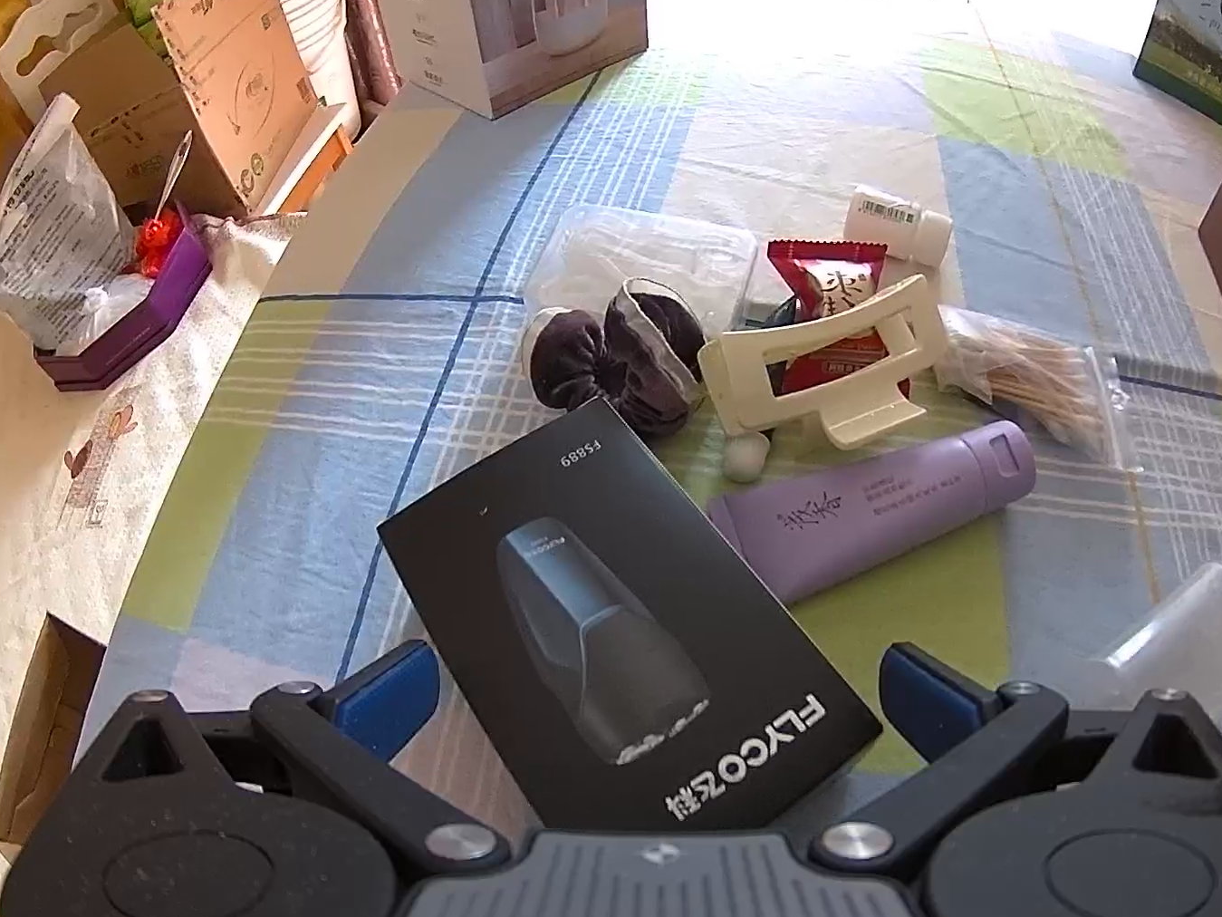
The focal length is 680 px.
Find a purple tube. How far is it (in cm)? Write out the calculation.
Location: (811, 531)
Endpoints: (864, 460), (889, 558)
Apparent size = √((889 − 864)² + (558 − 460)²) = 101 px
Real size ≈ 3.3 cm
Distance = focal length × real size / apparent size = 680 × 3.3 / 101 = 22.2 cm
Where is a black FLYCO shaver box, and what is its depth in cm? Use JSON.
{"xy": [645, 690], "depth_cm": 15.3}
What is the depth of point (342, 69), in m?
1.13
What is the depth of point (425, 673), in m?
0.13
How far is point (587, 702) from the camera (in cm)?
15.2
